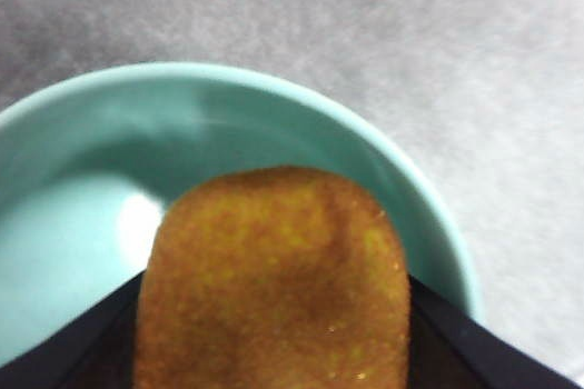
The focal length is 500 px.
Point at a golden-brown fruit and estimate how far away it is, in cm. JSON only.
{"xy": [274, 315], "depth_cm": 8.2}
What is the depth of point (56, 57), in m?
0.147
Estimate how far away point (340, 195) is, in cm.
9.0
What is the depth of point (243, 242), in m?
0.084
